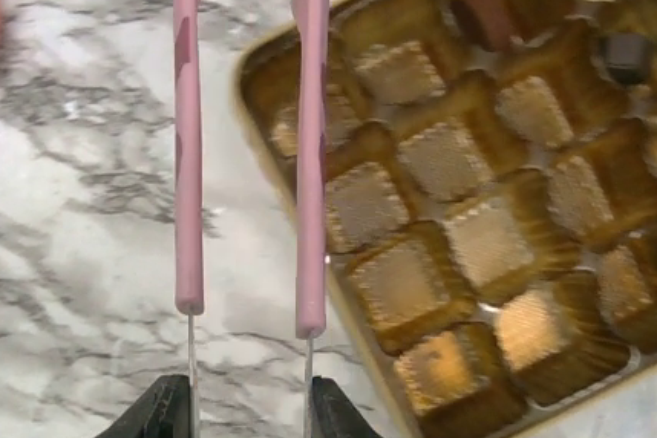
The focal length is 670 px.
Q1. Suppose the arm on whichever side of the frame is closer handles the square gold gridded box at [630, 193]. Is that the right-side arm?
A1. yes

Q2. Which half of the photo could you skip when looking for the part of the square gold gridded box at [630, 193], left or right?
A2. left

